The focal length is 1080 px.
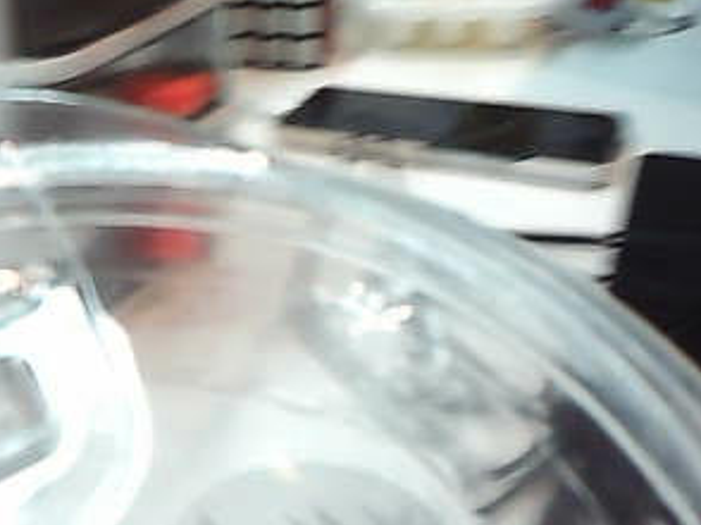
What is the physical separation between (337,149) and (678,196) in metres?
0.153

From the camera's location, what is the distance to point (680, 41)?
0.702m

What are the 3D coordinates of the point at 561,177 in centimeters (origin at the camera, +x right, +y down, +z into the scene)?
(9.3, -3.8, 49.5)

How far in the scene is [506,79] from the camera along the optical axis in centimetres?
63.1

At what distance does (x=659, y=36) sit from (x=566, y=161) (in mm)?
251

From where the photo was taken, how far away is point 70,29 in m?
0.321

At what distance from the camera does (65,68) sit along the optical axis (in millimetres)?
319

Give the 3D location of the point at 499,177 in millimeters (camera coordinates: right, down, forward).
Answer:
(67, -39, 502)

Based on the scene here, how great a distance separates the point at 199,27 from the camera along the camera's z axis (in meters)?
0.380

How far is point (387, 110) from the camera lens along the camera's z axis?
1.830 ft

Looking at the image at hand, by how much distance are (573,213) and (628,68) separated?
216 mm

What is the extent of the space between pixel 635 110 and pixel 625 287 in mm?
205

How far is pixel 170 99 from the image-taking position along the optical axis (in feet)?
1.223

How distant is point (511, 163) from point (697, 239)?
9.2 centimetres

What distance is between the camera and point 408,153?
515mm

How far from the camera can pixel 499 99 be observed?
600mm

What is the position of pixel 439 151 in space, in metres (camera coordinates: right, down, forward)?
(0.042, -0.052, 0.510)
